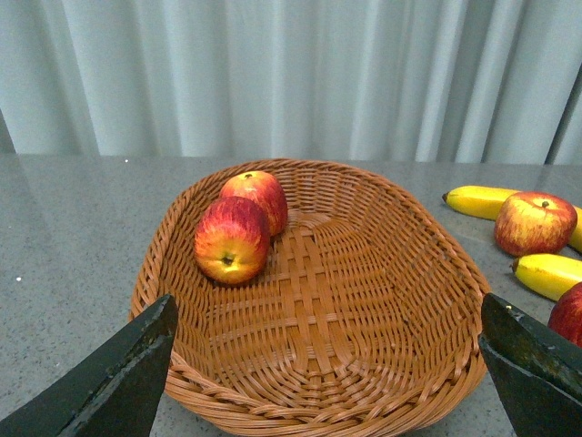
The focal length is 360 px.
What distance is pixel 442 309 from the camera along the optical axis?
10.22 inches

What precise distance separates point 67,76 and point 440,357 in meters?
0.71

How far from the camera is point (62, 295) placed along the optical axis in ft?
1.07

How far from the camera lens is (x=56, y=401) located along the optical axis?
0.204 ft

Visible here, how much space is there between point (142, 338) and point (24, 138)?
73.6cm

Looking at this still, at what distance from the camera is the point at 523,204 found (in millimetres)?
372

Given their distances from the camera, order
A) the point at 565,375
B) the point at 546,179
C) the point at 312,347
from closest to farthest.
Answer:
1. the point at 565,375
2. the point at 312,347
3. the point at 546,179

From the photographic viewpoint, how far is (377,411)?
0.16 metres

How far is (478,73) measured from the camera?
0.59 m

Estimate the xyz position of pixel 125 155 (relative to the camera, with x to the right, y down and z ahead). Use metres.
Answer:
(-0.307, -0.127, 0.669)

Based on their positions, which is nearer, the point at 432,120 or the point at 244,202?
the point at 244,202

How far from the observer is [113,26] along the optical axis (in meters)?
0.57

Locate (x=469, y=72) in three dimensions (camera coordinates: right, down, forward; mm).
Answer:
(300, -253, 602)

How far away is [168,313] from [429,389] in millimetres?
137

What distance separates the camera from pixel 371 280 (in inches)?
13.07

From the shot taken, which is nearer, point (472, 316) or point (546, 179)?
point (472, 316)

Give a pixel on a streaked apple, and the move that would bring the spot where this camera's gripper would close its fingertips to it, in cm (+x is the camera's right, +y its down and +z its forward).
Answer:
(232,240), offset (-5.6, -0.8, 19.1)

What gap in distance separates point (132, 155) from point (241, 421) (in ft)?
2.06
